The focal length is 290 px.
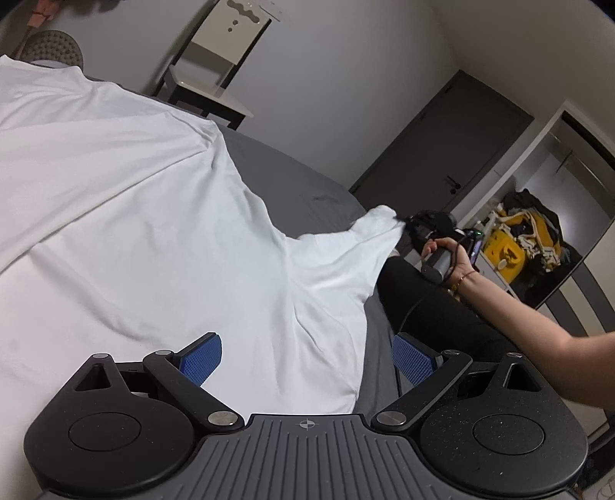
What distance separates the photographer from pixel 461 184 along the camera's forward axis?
2.057m

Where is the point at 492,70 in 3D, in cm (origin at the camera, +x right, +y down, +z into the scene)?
(157.1, -163.6, 156.1)

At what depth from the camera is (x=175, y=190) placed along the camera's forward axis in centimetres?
27.2

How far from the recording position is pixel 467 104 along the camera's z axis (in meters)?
1.991

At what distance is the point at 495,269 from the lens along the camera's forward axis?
4.985 feet

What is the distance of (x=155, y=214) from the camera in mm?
229

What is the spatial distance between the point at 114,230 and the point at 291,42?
1771mm

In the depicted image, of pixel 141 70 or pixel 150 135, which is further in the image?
pixel 141 70

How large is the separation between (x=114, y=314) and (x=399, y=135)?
9.377 feet

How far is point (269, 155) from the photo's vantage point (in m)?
0.597

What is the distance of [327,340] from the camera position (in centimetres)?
26.2

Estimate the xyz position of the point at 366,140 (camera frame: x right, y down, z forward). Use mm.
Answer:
(572, -1147, 2346)

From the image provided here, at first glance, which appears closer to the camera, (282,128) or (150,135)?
(150,135)

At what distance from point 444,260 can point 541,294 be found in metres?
1.429

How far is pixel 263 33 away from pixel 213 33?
32.4 cm

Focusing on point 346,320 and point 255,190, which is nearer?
point 346,320

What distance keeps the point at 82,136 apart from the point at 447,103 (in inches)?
112.05

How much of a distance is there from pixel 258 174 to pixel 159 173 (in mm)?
216

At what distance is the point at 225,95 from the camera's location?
122.5 centimetres

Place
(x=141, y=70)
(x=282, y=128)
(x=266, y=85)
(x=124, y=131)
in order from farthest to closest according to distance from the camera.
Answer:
(x=282, y=128)
(x=266, y=85)
(x=141, y=70)
(x=124, y=131)

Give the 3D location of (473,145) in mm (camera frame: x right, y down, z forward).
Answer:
(1451, -1049, 1982)

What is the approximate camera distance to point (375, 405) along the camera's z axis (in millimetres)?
254

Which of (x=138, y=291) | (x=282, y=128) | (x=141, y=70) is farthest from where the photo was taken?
(x=282, y=128)
